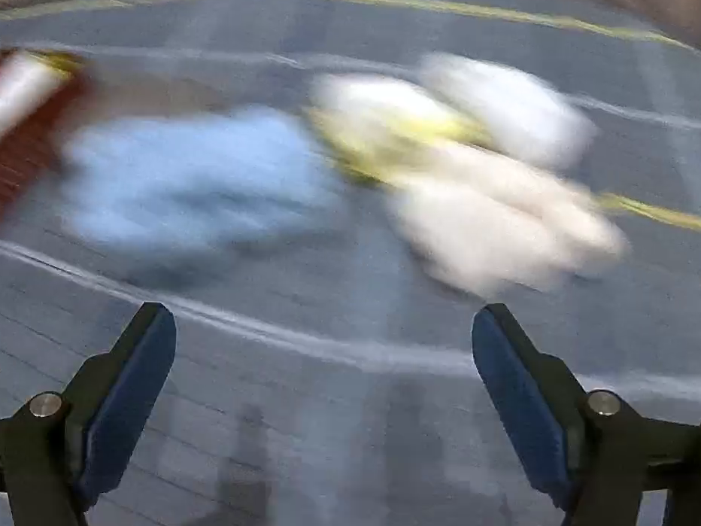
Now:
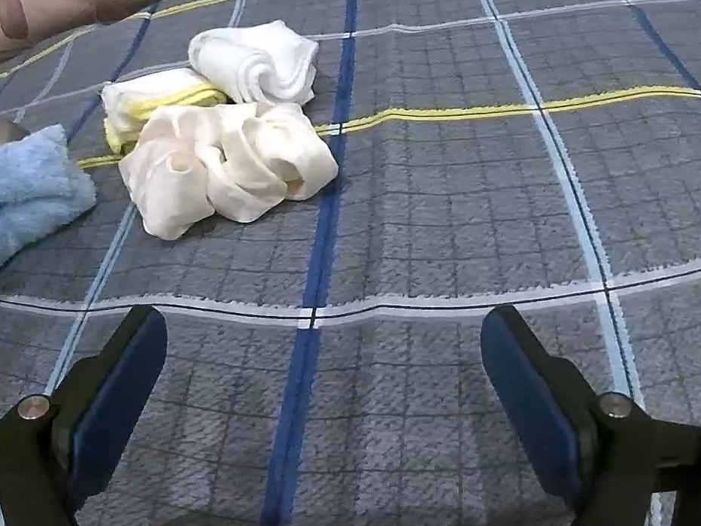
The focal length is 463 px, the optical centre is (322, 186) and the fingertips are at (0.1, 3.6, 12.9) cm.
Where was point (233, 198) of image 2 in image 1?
[532, 264]
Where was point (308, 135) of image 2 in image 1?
[596, 216]
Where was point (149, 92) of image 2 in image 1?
[404, 110]
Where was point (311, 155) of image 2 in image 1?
[603, 239]
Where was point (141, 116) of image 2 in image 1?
[412, 139]
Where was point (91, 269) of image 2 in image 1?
[343, 300]
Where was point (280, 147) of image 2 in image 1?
[577, 223]
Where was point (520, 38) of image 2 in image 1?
out of view
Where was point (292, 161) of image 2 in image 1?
[589, 241]
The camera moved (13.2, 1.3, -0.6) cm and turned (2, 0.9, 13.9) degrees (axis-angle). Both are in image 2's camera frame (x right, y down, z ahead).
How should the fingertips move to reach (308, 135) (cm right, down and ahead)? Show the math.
Match in image 1: (596, 216)
Lens distortion: too large to triangulate
Depth by eye ≈ 19.3 cm
Right of the camera = (x - centre x) · depth / focal length = (308 - 322) · 19.3 / 463 = -0.6 cm
Down from the camera = (y - centre y) · depth / focal length = (135 - 186) · 19.3 / 463 = -2.1 cm
Offset = (right, down, depth) - fingertips = (-0.6, -2.1, 19.3) - (0.1, 3.6, 12.9) = (-0.7, -5.7, 6.4) cm
If I closed now, would that point be between the fingertips? no
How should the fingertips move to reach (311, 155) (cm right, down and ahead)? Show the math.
Match in image 1: (603, 239)
Lens distortion: too large to triangulate
Depth by eye ≈ 18.8 cm
Right of the camera = (x - centre x) · depth / focal length = (311 - 322) · 18.8 / 463 = -0.4 cm
Down from the camera = (y - centre y) · depth / focal length = (155 - 186) · 18.8 / 463 = -1.3 cm
Offset = (right, down, depth) - fingertips = (-0.4, -1.3, 18.8) - (0.1, 3.6, 12.9) = (-0.5, -4.9, 5.9) cm
If I closed now, would that point be between the fingertips? no
